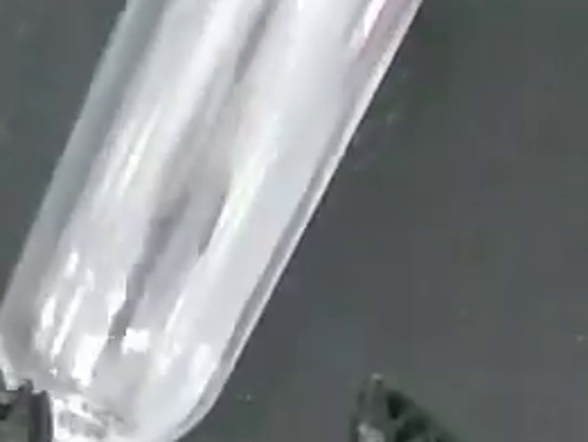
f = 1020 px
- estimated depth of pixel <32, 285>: 18.4cm
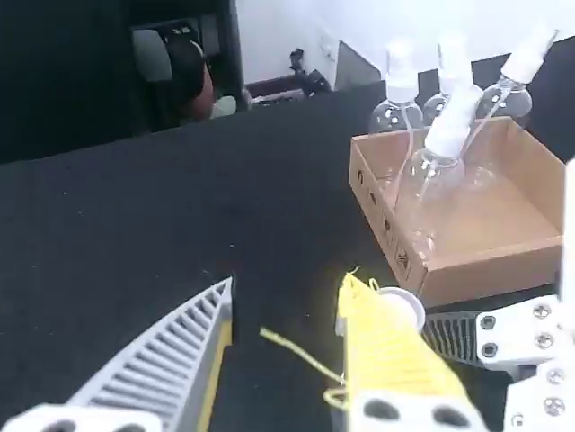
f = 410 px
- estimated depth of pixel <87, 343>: 30.2cm
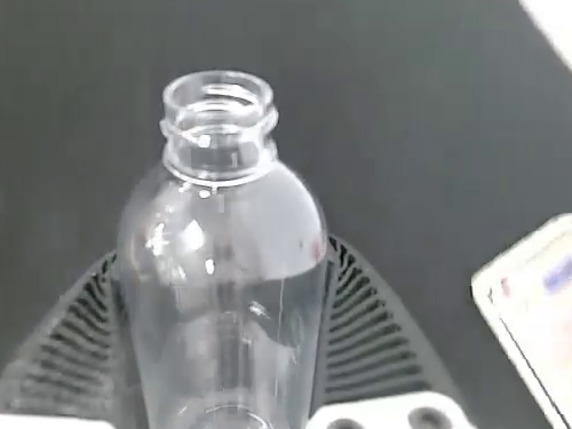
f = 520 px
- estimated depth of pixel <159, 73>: 21.8cm
